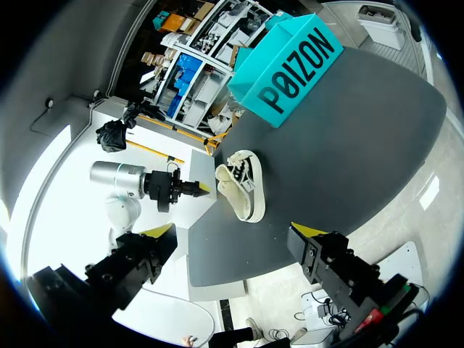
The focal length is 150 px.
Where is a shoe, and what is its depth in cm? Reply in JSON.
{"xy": [241, 185], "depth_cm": 42.0}
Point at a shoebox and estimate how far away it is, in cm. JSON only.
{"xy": [290, 68], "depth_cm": 32.9}
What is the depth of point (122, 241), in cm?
6.6
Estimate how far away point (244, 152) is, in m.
0.510
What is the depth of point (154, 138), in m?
2.180
